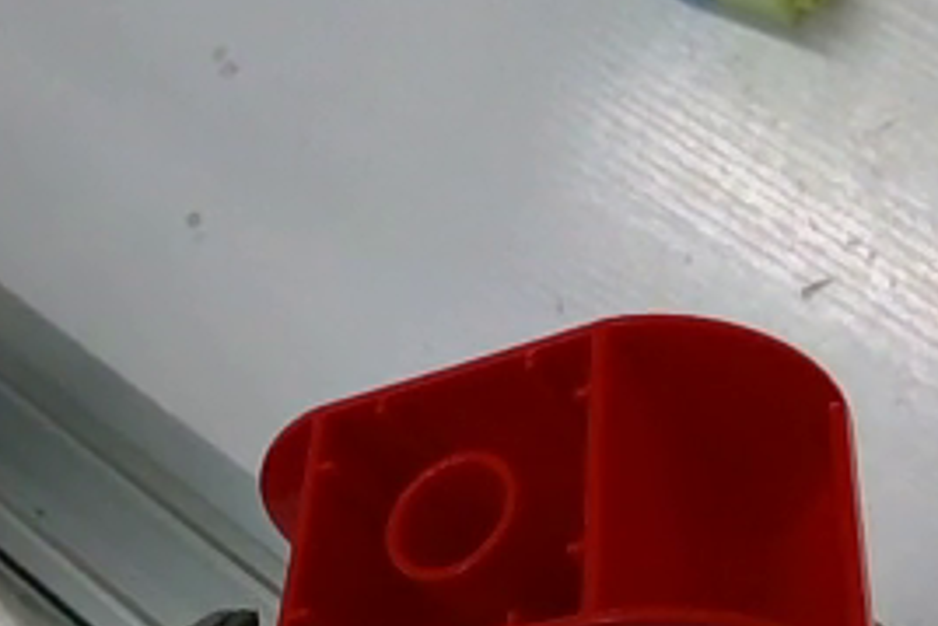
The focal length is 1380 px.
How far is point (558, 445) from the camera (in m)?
0.12
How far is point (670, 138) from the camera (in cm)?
30.2
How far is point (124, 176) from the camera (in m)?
0.36
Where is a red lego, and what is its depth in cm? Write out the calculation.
Position in the image: (575, 596)
Edge pixels: (280, 614), (864, 547)
Size in the image = √((864 − 280)² + (614 − 547)²) = 588 px
Real size ≈ 5.2 cm
Depth = focal length × real size ÷ size in the image = 1380 × 5.2 ÷ 588 = 12.2 cm
